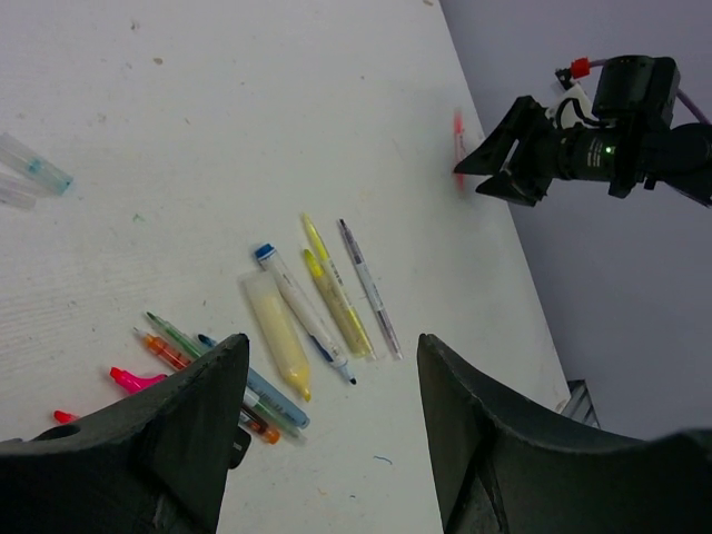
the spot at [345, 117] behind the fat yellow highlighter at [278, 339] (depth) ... 0.139 m
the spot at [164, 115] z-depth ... 0.307 m
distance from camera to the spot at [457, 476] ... 0.096 m
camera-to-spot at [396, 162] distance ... 0.505 m
